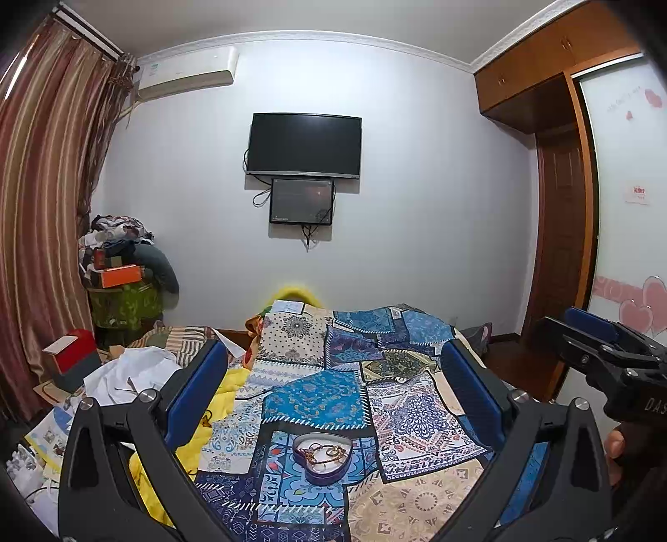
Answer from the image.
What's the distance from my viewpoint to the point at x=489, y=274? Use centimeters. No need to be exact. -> 189 cm
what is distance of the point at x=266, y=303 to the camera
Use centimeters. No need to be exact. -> 173 cm
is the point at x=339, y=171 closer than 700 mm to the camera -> nope
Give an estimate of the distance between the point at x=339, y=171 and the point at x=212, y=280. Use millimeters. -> 1141 mm
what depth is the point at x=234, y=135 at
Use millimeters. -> 1506 mm
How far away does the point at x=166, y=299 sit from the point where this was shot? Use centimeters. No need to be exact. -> 164 cm
